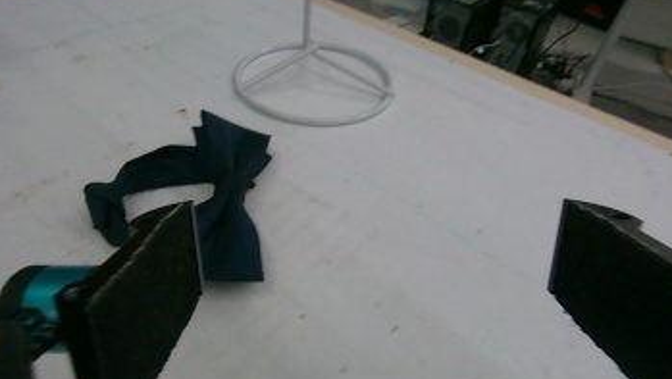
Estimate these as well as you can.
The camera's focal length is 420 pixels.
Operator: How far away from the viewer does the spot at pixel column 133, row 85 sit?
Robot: 340 mm
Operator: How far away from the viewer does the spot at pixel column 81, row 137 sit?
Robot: 284 mm
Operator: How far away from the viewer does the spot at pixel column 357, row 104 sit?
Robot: 348 mm
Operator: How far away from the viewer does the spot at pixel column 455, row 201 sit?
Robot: 271 mm
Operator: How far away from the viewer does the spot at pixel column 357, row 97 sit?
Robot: 357 mm
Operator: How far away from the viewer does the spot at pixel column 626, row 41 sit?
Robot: 2399 mm
